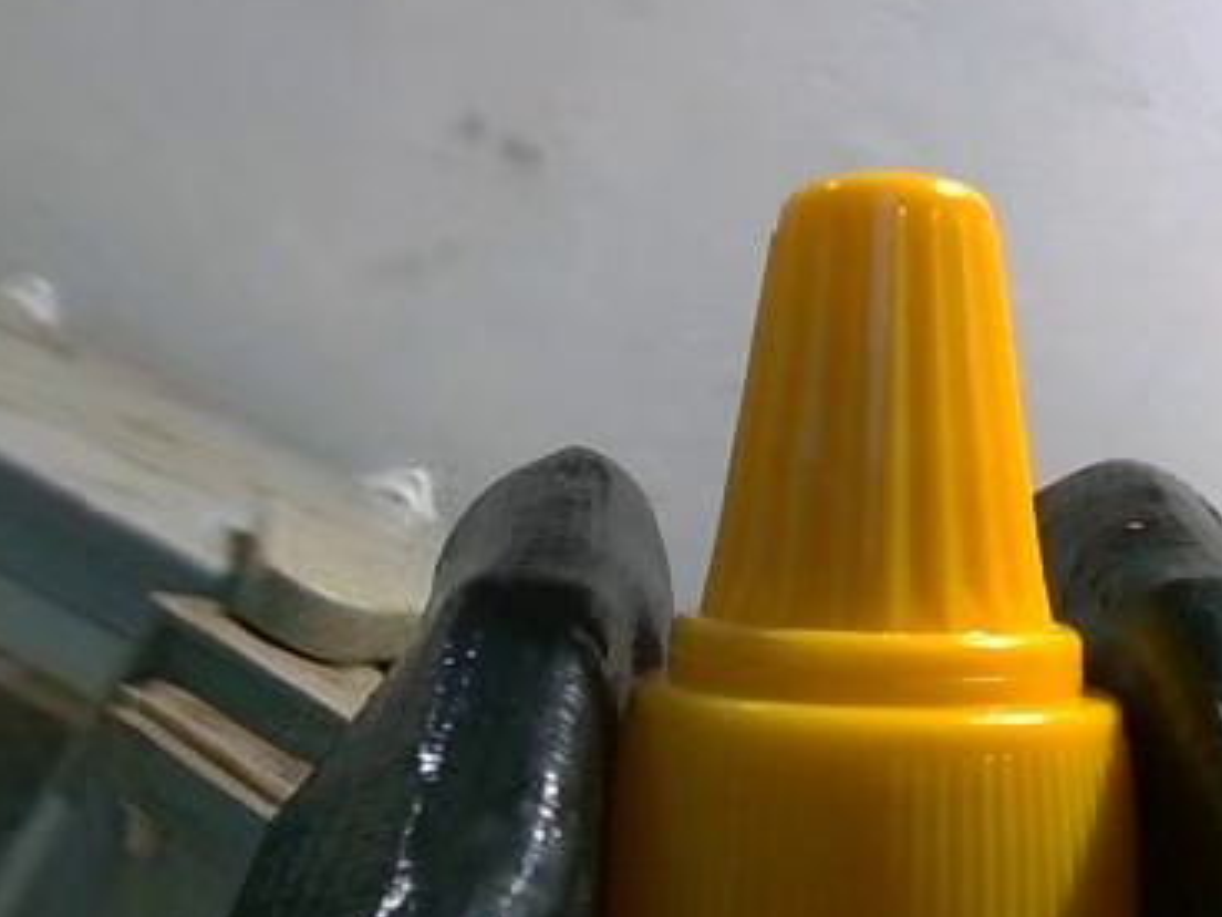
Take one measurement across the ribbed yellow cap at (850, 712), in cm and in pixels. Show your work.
Real size ≈ 2.5 cm
Edge pixels: (632, 711), (1117, 715)
Apparent size = √((1117 - 632)² + (715 - 711)²) = 485 px
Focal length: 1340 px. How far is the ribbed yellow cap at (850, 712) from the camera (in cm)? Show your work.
Depth = focal length × real size / apparent size = 1340 × 2.5 / 485 = 6.9 cm
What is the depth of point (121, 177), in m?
0.838
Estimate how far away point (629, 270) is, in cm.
80.6
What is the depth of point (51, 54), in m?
0.854
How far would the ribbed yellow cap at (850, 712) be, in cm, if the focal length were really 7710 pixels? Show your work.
Depth = focal length × real size / apparent size = 7710 × 2.5 / 485 = 39.7 cm
